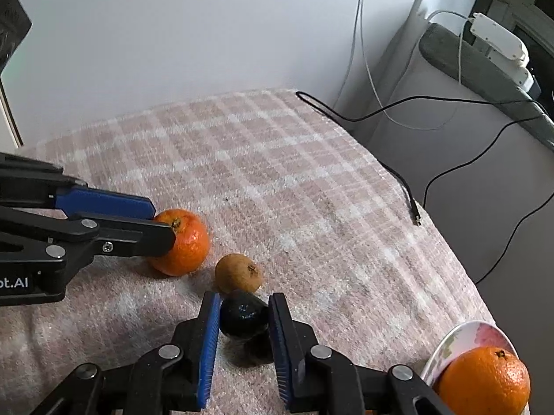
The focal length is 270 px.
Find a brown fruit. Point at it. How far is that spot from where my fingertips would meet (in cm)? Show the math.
Where the fingertips would meet: at (243, 307), depth ≈ 12.9 cm
Brown fruit: at (235, 272), depth ≈ 15.3 cm
Forward = object depth − fingertip depth = 15.3 − 12.9 = 2.4 cm
Right of the fingertips ≈ -0.4 cm
Down from the fingertips ≈ -1.4 cm
Distance = √(forward² + right² + down²) = √(2.4² + (-0.4)² + (-1.4)²) = 2.8 cm
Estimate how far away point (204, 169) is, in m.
0.219
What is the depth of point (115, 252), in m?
0.109
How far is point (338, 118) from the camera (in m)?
0.502
